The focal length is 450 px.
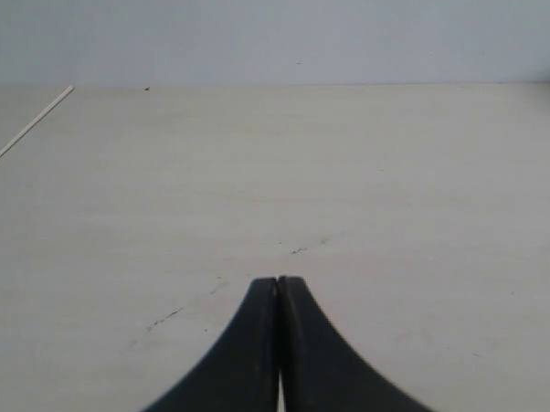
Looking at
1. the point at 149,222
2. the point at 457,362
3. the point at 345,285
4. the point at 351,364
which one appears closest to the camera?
the point at 351,364

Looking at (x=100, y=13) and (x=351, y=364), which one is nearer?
(x=351, y=364)

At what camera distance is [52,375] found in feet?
0.971

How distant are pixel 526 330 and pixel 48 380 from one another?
315 mm

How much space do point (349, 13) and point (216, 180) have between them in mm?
295

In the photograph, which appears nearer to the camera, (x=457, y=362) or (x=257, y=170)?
(x=457, y=362)

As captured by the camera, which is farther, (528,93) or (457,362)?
(528,93)

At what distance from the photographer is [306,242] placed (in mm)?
386

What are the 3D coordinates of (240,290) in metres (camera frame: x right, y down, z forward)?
(-0.026, 0.065, 0.346)

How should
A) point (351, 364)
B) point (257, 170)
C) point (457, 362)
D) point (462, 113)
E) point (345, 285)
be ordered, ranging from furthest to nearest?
point (462, 113), point (257, 170), point (345, 285), point (457, 362), point (351, 364)

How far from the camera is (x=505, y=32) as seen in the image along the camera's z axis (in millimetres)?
586

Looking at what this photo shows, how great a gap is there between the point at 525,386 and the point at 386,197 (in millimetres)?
199

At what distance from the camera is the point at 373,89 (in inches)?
24.91

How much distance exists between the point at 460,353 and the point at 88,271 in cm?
28.4

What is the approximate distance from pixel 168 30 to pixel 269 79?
0.505 feet

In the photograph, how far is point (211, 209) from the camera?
428 millimetres

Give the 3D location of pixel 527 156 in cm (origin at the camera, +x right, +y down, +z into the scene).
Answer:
(26.7, -5.2, 48.1)

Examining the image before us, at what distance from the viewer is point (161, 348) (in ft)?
1.012

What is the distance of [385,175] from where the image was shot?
46.2 centimetres

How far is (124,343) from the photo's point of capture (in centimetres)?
31.3

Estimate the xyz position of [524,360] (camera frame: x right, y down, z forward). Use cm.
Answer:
(15.8, 9.7, 29.2)

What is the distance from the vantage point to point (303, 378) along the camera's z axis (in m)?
0.073

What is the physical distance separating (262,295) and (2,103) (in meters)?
0.684
